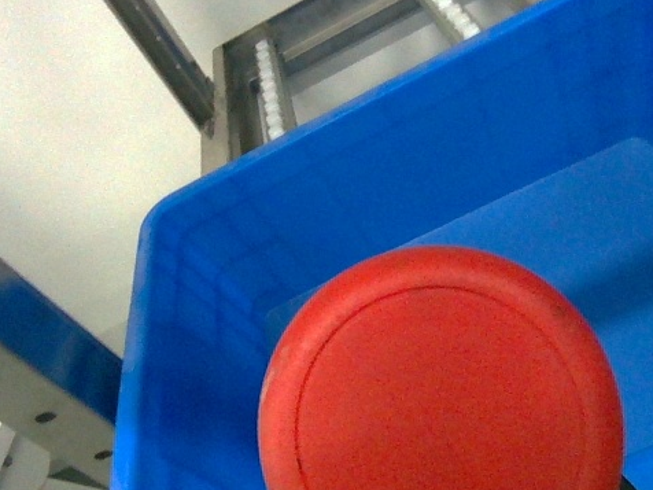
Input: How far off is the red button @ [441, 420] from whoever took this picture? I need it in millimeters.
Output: 60 millimeters
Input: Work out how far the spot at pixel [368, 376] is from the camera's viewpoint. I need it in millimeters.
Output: 61 millimeters
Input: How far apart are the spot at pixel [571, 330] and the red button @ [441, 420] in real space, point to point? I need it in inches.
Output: 0.7 inches
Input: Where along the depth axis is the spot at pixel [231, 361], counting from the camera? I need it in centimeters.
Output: 44.0 centimeters
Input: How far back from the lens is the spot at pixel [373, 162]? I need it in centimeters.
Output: 44.8 centimeters
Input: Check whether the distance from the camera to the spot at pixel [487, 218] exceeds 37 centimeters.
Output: yes
